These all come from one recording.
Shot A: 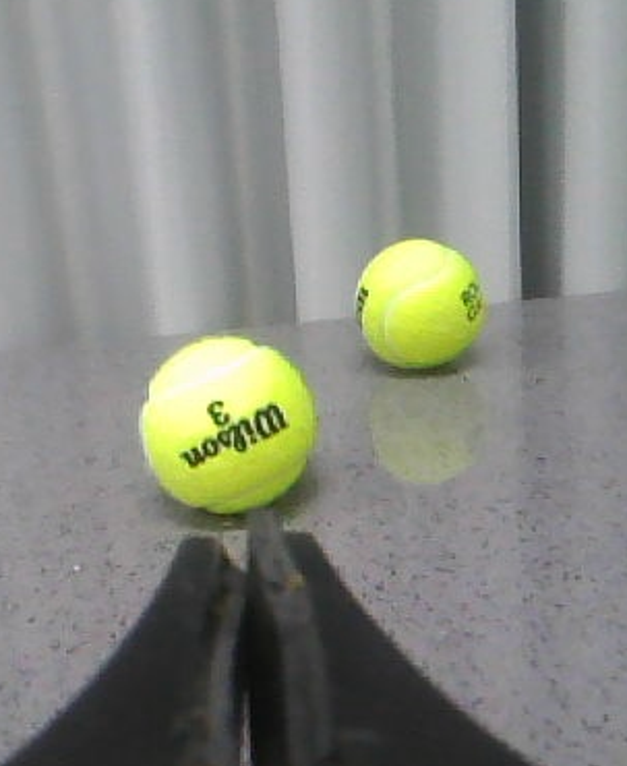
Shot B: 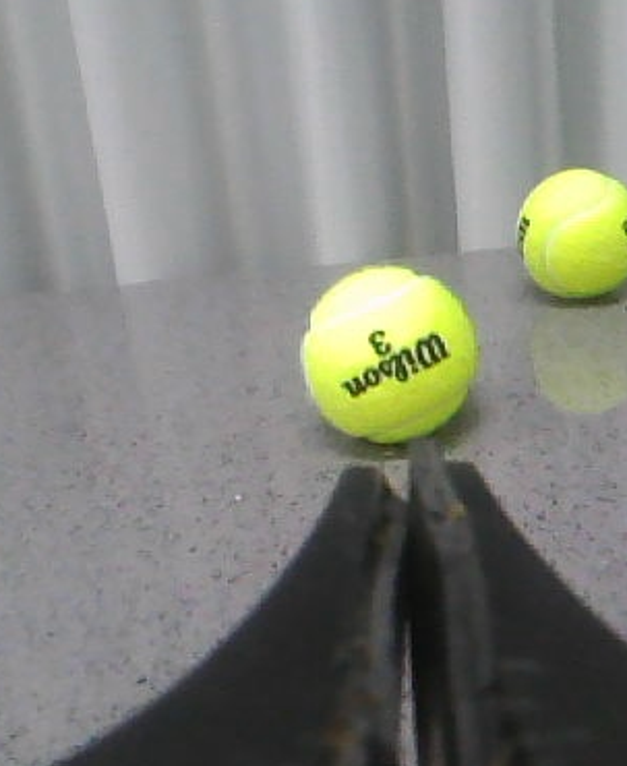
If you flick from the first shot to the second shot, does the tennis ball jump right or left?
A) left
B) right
B
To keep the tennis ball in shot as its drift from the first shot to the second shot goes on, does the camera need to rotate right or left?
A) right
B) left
A
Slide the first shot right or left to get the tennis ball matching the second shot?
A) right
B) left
A
